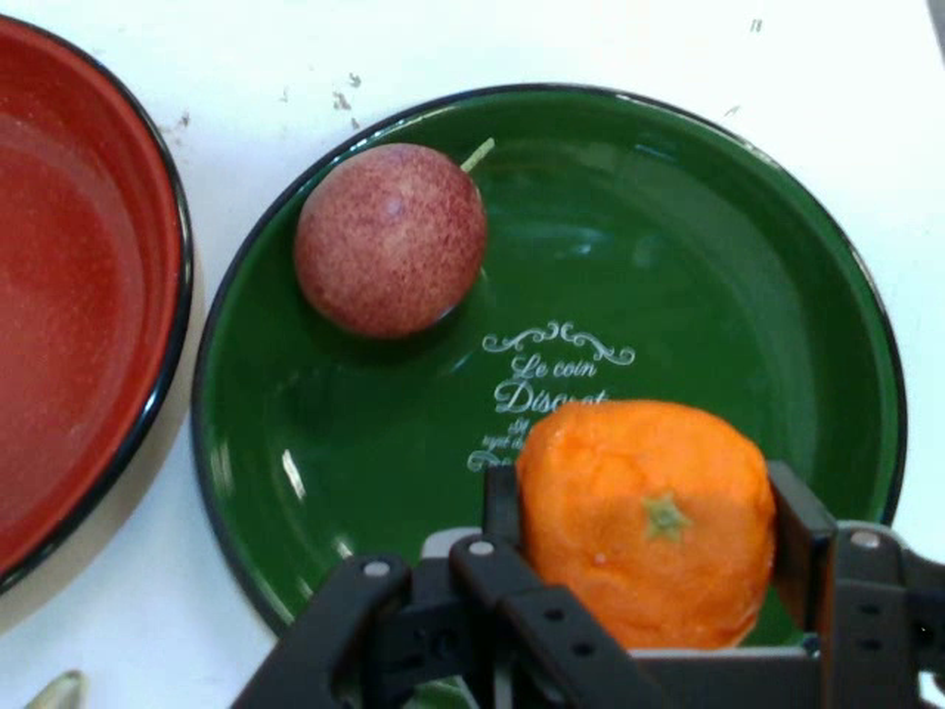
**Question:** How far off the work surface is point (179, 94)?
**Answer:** ~0.0 cm

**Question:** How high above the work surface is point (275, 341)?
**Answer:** ~1.6 cm

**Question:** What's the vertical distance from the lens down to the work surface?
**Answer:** ~30.3 cm

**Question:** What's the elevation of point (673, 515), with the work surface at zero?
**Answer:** ~14.8 cm

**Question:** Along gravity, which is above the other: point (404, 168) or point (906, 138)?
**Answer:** point (404, 168)

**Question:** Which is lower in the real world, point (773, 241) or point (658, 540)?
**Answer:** point (773, 241)

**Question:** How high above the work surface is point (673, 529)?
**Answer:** ~14.8 cm

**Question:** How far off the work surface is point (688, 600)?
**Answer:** ~14.7 cm

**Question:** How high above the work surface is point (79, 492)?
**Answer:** ~3.8 cm

